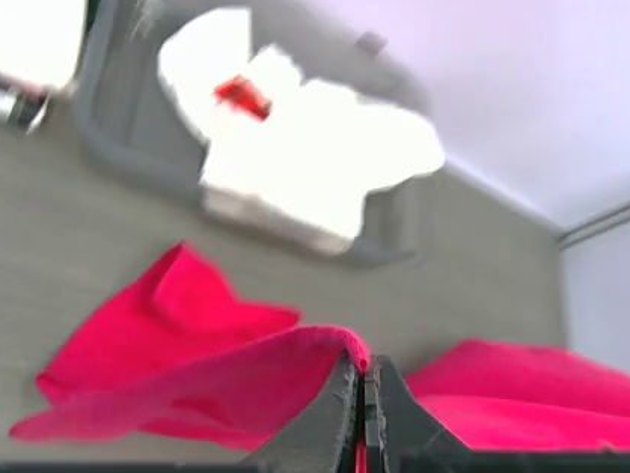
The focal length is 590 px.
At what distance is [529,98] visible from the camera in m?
0.852

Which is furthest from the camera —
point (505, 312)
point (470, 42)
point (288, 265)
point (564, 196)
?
point (564, 196)

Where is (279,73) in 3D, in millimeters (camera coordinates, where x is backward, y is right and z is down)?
(-768, -42, -203)

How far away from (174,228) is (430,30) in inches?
16.23

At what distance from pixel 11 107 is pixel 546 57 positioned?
632mm

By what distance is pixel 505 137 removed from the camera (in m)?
0.928

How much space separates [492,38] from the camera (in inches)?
30.31

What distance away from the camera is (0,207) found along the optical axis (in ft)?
1.825

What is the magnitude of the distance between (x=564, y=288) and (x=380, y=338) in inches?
19.00

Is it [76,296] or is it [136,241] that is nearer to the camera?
[76,296]

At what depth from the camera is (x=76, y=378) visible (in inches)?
20.72

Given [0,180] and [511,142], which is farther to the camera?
[511,142]

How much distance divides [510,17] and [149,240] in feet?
1.668

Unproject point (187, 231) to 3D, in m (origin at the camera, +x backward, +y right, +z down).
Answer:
(-0.651, -0.134, -0.004)

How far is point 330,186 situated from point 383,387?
2.096 feet

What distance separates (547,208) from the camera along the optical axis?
1084 millimetres

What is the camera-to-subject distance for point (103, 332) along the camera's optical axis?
0.556 meters

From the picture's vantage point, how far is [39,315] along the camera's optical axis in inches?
21.13

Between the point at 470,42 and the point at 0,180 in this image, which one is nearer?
the point at 0,180

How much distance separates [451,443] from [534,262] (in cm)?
100.9

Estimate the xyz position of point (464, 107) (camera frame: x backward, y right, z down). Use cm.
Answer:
(-88.2, 22.5, -19.2)

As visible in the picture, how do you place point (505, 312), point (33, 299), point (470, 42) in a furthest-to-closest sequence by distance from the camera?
1. point (505, 312)
2. point (470, 42)
3. point (33, 299)

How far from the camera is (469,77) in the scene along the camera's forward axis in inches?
32.76
